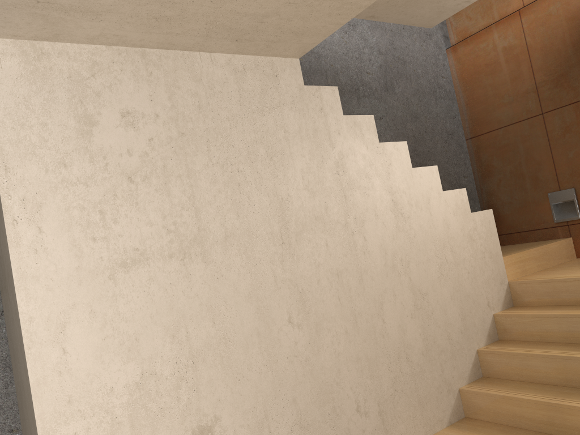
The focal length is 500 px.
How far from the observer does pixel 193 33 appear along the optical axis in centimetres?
234

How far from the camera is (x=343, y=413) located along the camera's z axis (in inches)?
106

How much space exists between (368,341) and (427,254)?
29.4 inches

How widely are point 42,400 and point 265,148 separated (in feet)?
5.07

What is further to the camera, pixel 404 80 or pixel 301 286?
pixel 404 80

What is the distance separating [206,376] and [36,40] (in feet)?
5.39

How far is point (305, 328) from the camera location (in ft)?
8.65

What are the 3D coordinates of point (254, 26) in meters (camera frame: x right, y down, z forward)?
(-0.17, -0.91, 2.39)

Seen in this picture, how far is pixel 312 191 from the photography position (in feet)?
9.20

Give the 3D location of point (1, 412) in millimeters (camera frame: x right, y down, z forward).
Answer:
(-1447, 980, 2524)

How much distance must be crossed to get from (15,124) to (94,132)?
31cm

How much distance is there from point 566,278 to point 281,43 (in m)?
2.37

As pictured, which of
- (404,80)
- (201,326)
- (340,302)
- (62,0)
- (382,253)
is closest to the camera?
(62,0)

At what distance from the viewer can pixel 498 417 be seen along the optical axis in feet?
9.76

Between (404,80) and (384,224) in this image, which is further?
(404,80)

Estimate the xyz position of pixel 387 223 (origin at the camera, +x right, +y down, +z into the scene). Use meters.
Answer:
(0.60, 0.04, 3.08)

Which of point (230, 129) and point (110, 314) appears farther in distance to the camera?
point (230, 129)

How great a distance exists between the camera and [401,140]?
444 cm

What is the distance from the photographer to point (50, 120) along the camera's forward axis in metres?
2.11

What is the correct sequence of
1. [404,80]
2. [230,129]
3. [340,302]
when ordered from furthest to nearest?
[404,80], [340,302], [230,129]

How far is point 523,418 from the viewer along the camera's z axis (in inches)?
112

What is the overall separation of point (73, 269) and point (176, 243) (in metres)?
0.46

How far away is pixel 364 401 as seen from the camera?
9.09 ft
